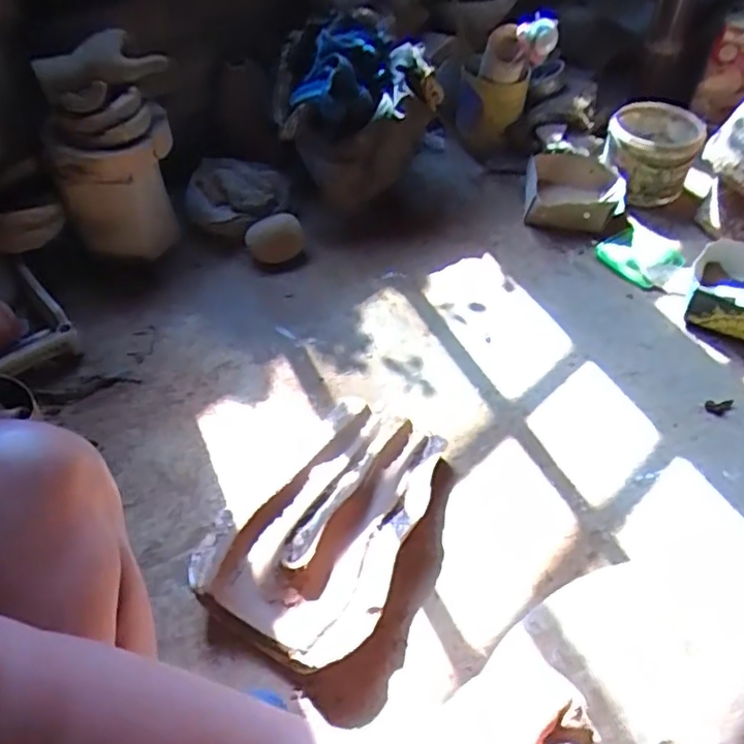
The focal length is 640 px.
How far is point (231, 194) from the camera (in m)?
1.15
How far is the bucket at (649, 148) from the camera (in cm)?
126.3
